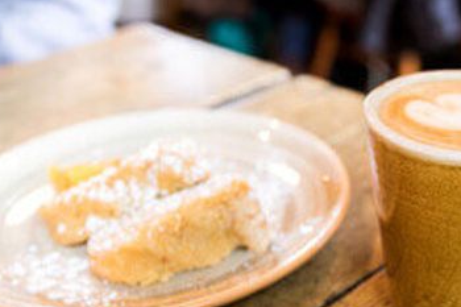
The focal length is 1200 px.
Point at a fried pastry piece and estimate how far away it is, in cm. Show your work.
Location: (181, 233)
Endpoints: (90, 264), (261, 207)
Span in pixels = √((261 − 90)² + (264 − 207)²) = 180 px
Physical span ≈ 7.4 cm
Depth = focal length × physical span ÷ span in pixels = 1200 × 7.4 ÷ 180 = 49.3 cm
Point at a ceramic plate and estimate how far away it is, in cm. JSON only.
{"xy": [61, 279], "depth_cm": 49.6}
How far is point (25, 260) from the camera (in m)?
0.51
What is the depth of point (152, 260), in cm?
48.7
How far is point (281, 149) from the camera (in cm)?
58.8
